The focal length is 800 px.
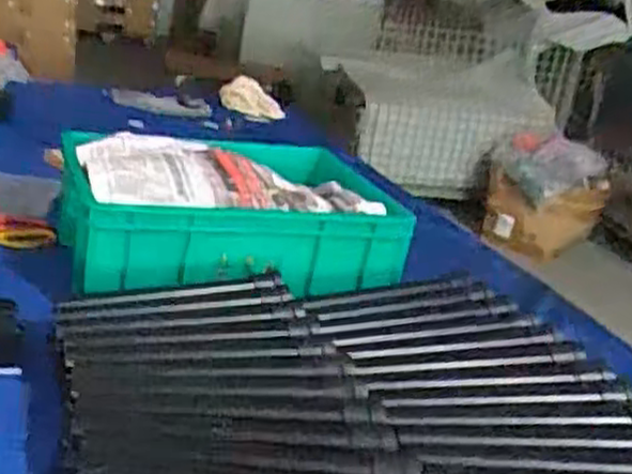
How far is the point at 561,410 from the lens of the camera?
0.740 m

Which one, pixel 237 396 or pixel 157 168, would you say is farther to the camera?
pixel 157 168

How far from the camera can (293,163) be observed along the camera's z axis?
1206mm

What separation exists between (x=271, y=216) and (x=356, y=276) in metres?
0.134

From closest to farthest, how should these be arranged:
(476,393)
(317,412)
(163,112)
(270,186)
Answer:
(317,412)
(476,393)
(270,186)
(163,112)

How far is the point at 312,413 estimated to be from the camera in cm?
65.0

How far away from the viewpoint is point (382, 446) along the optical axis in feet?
2.056

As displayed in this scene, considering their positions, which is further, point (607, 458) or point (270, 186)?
point (270, 186)

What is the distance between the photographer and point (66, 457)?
60.2 cm

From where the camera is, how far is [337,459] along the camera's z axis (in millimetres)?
603

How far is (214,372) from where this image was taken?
2.275 feet

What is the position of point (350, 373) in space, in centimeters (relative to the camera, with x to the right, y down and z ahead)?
(2.7, 12.0, 71.5)

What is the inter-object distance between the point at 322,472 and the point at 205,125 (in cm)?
129.0

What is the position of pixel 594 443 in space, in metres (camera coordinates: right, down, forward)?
(0.223, 0.169, 0.702)

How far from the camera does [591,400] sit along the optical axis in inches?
29.75

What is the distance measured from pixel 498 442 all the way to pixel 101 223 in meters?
0.441

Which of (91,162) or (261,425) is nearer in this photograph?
(261,425)

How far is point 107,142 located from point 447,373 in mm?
526

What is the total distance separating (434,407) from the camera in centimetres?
71.4

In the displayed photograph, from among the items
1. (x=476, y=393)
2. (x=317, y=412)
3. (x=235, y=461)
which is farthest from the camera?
(x=476, y=393)

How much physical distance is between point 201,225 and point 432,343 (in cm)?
26.8

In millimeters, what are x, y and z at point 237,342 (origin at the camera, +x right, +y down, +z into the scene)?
(-73, 98, 736)

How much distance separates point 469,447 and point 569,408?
123 mm
